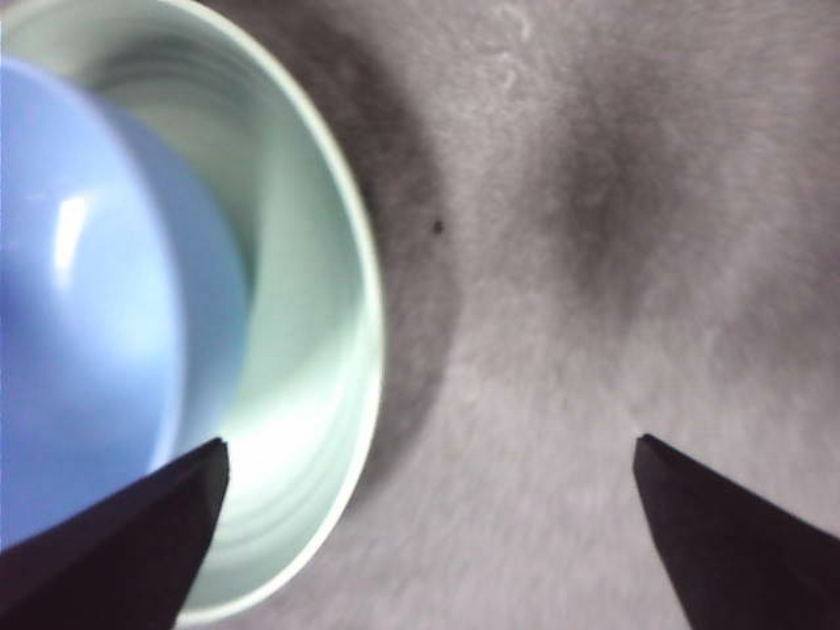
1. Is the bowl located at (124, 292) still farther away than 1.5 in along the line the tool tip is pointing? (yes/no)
Yes
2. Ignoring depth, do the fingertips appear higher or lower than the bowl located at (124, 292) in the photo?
Lower
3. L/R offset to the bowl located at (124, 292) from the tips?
Left: 4.3 in
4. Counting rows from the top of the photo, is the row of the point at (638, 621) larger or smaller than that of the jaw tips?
Larger
